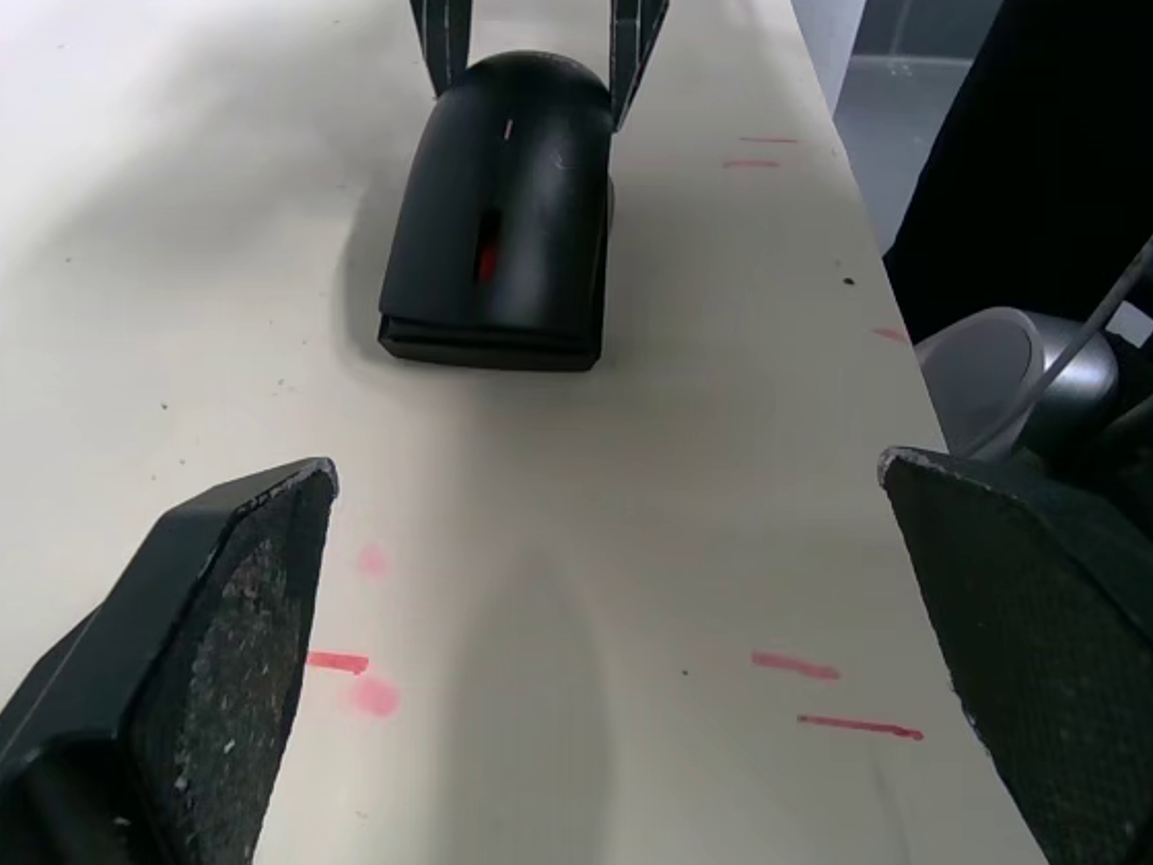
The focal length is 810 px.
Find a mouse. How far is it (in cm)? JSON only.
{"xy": [495, 285], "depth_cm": 19.6}
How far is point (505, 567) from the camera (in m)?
0.171
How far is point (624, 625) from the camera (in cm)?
16.2
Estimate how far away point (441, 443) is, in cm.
19.6
